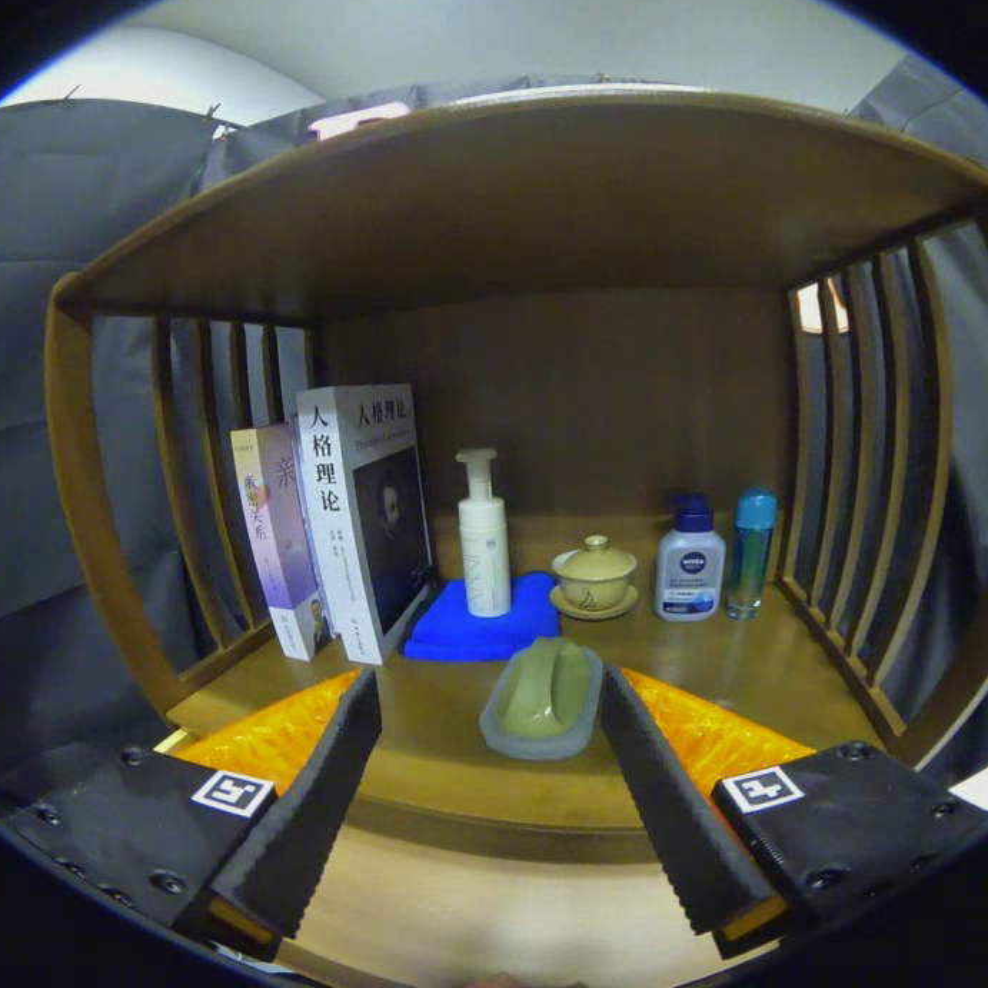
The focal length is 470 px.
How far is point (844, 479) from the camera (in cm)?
32.3
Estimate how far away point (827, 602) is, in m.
0.33
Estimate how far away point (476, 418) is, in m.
0.50
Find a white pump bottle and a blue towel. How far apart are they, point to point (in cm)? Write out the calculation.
White pump bottle: pixel (482, 511), depth ~ 41.5 cm
Blue towel: pixel (451, 635), depth ~ 38.2 cm
Difference in the image plane ~ 12.4 cm
Depth difference = 41.5 - 38.2 = 3.3 cm
Total distance = sqrt(difference in the image plane**2 + depth difference**2) = sqrt(12.4**2 + 3.3**2) = 12.8 cm
